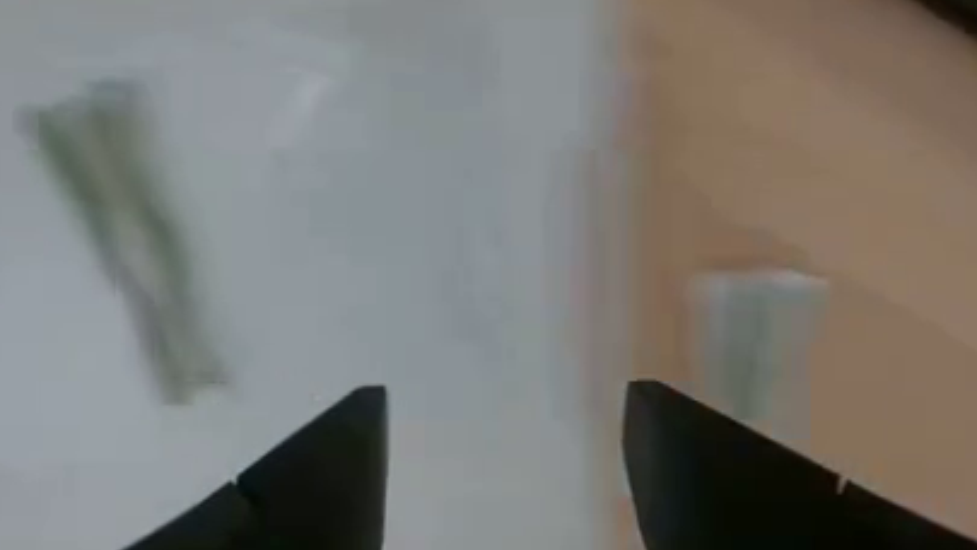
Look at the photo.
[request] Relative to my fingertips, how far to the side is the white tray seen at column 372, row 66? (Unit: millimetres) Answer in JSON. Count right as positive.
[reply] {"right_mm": -24}
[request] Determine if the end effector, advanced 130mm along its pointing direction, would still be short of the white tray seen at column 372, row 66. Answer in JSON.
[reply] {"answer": false}
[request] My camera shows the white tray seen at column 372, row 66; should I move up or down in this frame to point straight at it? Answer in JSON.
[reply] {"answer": "up"}
